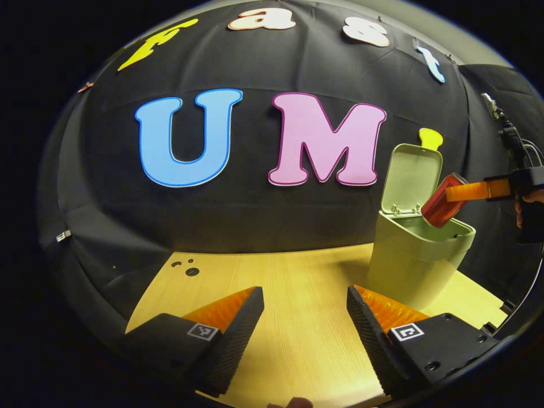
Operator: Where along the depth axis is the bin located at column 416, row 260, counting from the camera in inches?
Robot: 9.3 inches
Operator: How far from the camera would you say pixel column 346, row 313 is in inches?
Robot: 14.3 inches
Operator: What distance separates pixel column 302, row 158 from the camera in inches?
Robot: 19.2 inches
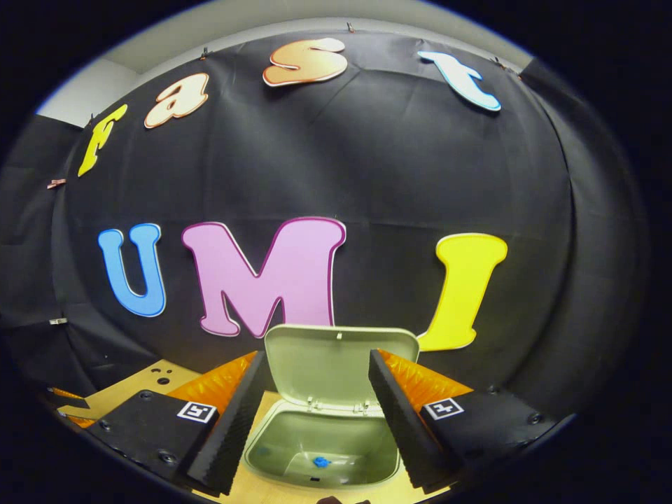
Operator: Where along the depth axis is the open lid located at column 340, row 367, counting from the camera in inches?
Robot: 9.7 inches
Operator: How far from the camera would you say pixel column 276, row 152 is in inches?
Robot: 14.5 inches
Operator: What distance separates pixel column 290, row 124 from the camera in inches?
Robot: 14.1 inches
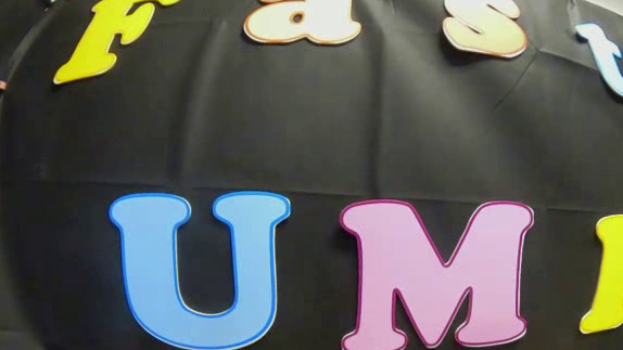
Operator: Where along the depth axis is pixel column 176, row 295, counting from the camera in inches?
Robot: 20.5 inches
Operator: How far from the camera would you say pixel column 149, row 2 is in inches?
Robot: 27.0 inches
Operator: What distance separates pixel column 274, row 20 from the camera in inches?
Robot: 25.8 inches
